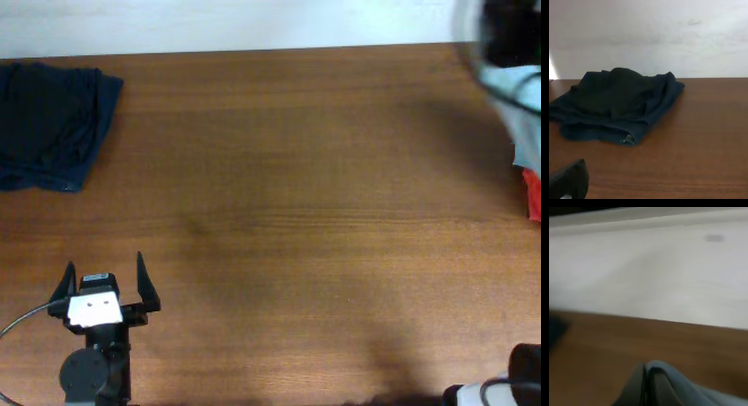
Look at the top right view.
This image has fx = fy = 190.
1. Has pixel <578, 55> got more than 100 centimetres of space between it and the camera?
no
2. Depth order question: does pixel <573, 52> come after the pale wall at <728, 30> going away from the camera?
yes
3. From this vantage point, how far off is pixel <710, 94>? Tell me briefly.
Maybe 50.1 centimetres.
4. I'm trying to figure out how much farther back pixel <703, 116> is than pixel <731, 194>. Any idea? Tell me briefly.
Pixel <703, 116> is 17.1 centimetres farther back.
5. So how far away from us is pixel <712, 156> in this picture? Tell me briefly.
Close to 31.3 centimetres.
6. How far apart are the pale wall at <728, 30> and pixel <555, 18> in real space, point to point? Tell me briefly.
Approximately 53.4 centimetres.
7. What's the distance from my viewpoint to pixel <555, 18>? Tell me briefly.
I'd estimate 65.0 centimetres.
